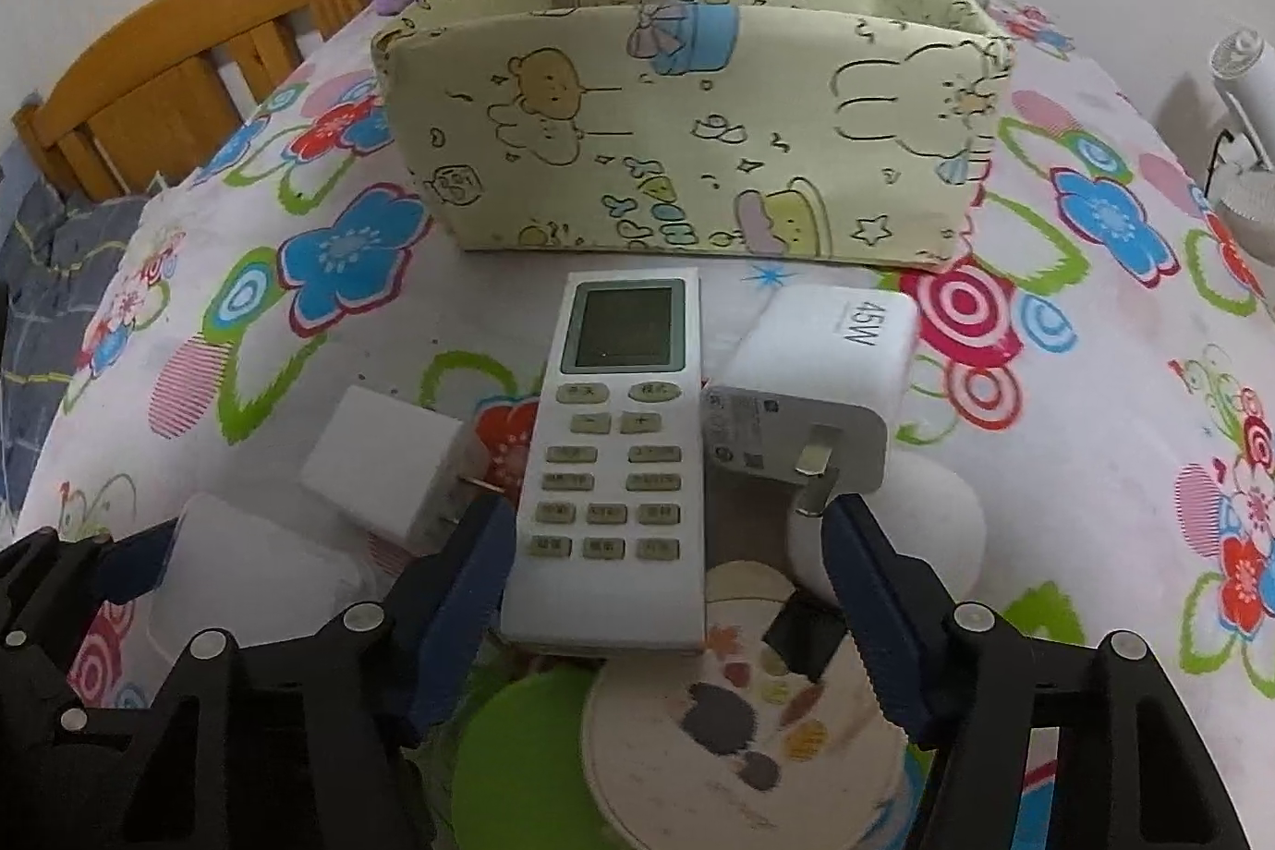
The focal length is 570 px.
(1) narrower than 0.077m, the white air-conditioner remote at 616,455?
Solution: Yes.
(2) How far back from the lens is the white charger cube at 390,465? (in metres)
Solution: Around 0.141m.
